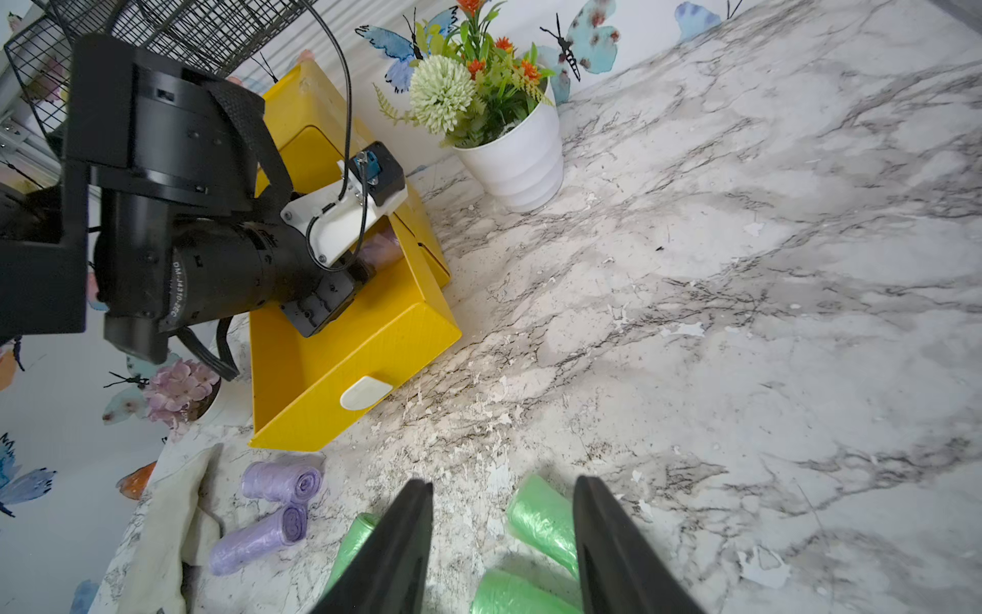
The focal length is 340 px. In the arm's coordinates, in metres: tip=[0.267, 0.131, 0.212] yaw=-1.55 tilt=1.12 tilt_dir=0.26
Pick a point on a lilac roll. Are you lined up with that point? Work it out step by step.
Lilac roll: pixel (277, 531)
Spot straight below the gripper: (619, 539)
Offset right in the picture ≈ -0.334 m
Offset up in the picture ≈ 0.007 m
Picture right, in the arm's axes = (cos(yaw), sin(yaw)) = (cos(-1.55), sin(-1.55)) = (0.021, -1.000)
Picture up, in the arm's axes = (-sin(yaw), cos(yaw)) = (1.000, 0.021)
Move = offset right * picture right + offset up * picture up = -0.334 * (0.021, -1.000) + 0.007 * (1.000, 0.021) = (0.000, 0.334) m
Goal = tip + move = (0.267, 0.131) + (0.000, 0.334) = (0.267, 0.465) m
Length of the move = sqrt(0.000^2 + 0.334^2) = 0.334 m
Lined up (within 0.02 m)? 0.334 >= 0.02, so no
